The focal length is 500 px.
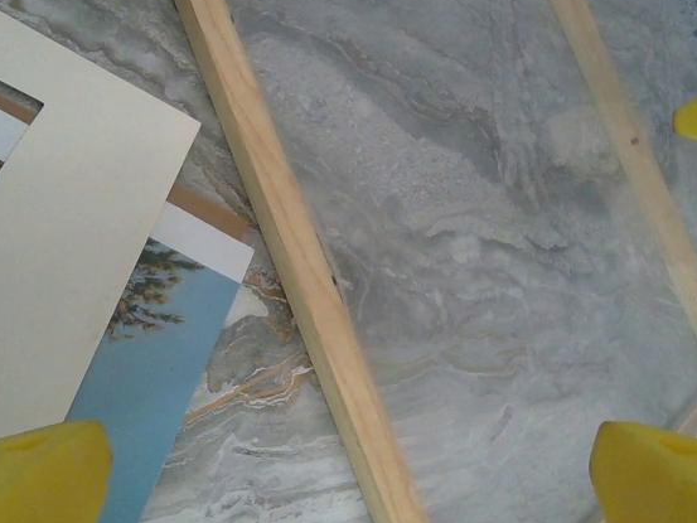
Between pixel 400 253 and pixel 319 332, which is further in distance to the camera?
pixel 400 253

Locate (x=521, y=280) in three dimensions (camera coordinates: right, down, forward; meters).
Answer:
(0.100, 0.011, 0.287)

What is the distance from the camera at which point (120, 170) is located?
18.0 centimetres

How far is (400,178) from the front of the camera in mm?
257

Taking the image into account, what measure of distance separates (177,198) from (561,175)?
261mm

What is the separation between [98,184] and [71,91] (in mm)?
37

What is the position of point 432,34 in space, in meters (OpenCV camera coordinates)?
(0.052, -0.140, 0.305)

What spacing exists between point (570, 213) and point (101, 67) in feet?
0.940

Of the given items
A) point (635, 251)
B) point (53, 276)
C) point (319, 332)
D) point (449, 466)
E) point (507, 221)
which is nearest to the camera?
point (53, 276)

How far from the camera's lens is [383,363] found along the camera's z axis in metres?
0.222

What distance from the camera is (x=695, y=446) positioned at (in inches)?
3.06

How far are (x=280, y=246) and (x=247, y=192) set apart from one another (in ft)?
0.094

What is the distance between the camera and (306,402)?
0.650 ft

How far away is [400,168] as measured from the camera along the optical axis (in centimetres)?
25.9

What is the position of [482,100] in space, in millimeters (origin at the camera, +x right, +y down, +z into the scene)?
(85, -102, 314)

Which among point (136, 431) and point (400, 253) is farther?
point (400, 253)

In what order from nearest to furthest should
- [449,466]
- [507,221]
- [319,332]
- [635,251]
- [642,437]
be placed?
[642,437] → [319,332] → [449,466] → [507,221] → [635,251]

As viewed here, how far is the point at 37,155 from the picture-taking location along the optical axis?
16.7 centimetres

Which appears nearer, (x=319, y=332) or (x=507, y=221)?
(x=319, y=332)

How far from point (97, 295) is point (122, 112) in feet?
0.235

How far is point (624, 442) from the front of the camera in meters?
0.083

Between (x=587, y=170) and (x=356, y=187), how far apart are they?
0.686 feet

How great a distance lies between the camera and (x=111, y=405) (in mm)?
158
